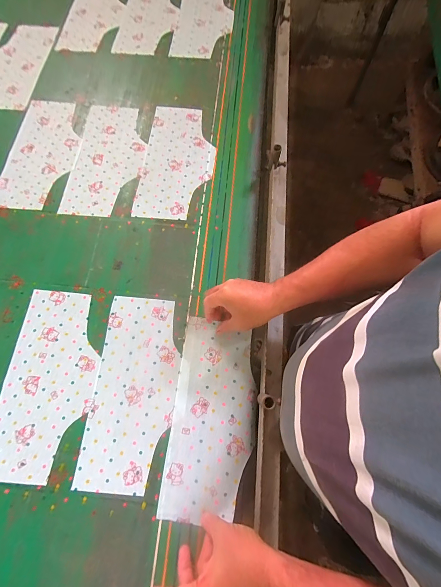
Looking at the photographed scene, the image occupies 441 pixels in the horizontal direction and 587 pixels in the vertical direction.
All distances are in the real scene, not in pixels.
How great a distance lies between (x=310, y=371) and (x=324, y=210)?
1.56 metres

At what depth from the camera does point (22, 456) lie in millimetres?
490

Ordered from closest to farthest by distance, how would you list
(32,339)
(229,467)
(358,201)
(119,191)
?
(229,467) < (32,339) < (119,191) < (358,201)

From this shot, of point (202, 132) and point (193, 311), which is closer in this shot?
point (193, 311)

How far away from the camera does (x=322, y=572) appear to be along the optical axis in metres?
0.35

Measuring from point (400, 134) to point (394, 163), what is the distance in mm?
255

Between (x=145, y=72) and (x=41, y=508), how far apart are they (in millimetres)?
1010

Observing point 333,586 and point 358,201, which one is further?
point 358,201

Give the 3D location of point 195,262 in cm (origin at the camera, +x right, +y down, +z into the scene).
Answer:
(-5.2, -6.6, 59.3)

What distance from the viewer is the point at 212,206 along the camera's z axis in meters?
0.63

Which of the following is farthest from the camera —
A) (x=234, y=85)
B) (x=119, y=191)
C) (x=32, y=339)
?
(x=234, y=85)

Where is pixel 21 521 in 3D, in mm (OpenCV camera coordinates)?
(-311, 357, 458)

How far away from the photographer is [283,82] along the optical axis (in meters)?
0.77

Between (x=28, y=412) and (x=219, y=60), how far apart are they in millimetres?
966

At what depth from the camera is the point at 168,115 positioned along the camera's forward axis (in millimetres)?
730

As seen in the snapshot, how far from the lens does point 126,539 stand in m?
0.45

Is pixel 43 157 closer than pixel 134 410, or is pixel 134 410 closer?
pixel 134 410

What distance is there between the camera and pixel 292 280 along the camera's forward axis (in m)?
0.45

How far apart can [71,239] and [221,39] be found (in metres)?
0.74

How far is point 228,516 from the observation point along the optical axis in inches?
17.70

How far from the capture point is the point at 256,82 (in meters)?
0.78

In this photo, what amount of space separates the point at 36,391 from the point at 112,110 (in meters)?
0.69

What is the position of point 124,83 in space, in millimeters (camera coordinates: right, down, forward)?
(-263, -576, 772)
